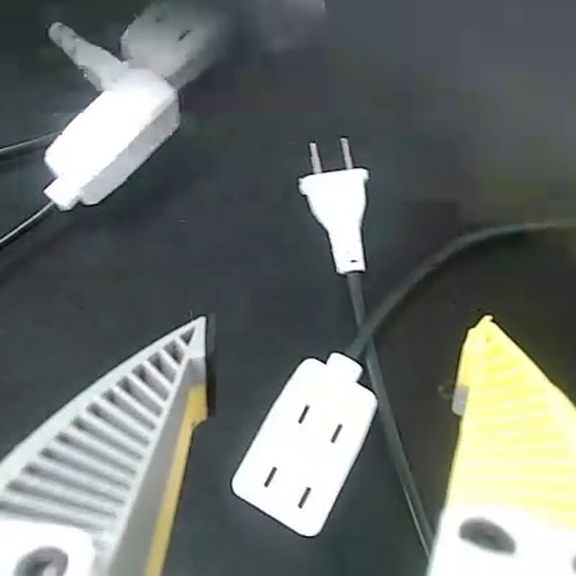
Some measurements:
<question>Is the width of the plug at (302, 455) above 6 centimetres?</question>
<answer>no</answer>
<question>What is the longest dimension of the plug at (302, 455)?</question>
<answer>5.7 centimetres</answer>
